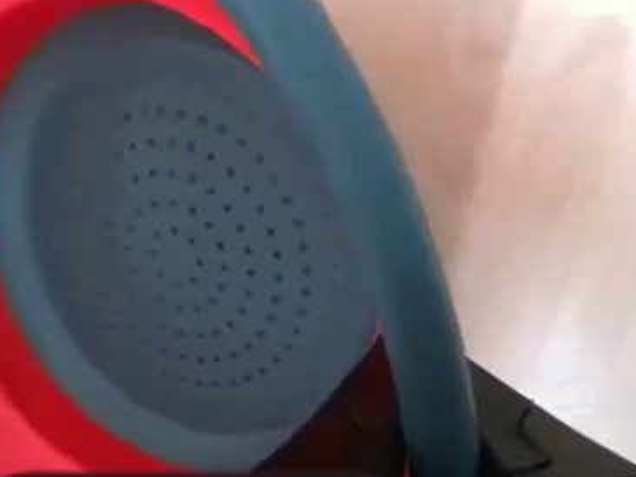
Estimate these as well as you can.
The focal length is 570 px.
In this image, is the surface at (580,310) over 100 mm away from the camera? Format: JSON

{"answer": true}

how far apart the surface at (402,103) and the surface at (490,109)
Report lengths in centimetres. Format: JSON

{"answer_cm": 2.3}

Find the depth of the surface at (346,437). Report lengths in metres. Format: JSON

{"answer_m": 0.064}

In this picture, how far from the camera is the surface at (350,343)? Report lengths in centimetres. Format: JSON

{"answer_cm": 13.9}

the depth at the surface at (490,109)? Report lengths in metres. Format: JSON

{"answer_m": 0.140}

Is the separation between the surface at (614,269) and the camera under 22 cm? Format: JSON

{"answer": true}

